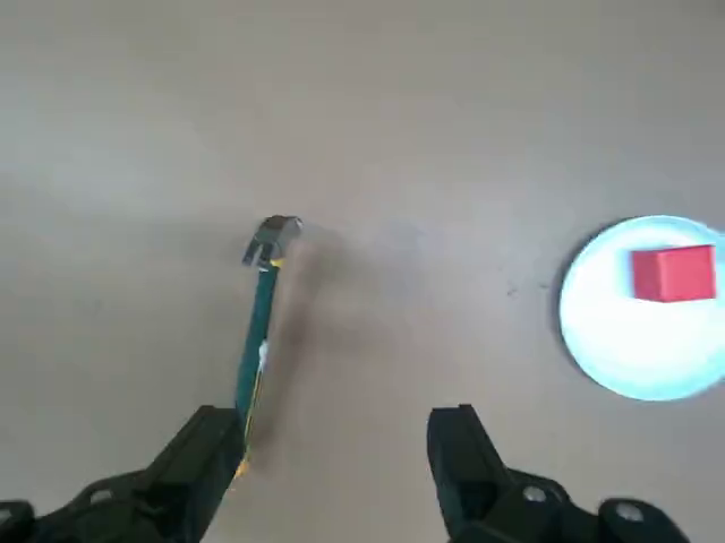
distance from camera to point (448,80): 453 millimetres
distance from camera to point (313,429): 483 millimetres
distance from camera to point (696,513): 455 millimetres
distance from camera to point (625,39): 437 millimetres
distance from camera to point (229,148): 475 millimetres
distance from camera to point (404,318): 470 millimetres
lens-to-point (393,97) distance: 458 millimetres
